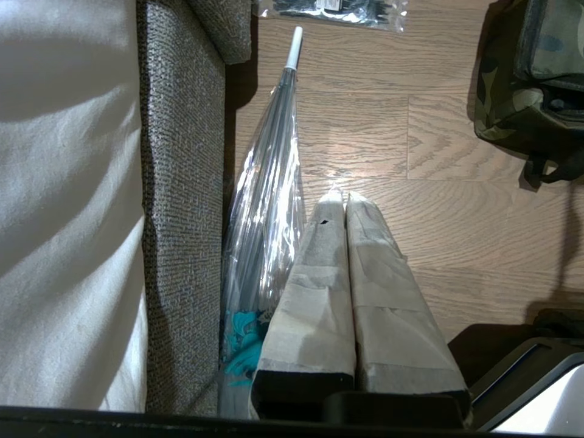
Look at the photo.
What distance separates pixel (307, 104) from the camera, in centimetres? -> 60.6 cm.
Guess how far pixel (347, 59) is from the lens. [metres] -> 0.604 m.
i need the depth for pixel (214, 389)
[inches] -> 18.2 in.
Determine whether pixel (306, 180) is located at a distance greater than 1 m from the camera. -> No.
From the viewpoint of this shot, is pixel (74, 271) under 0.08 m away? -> No.
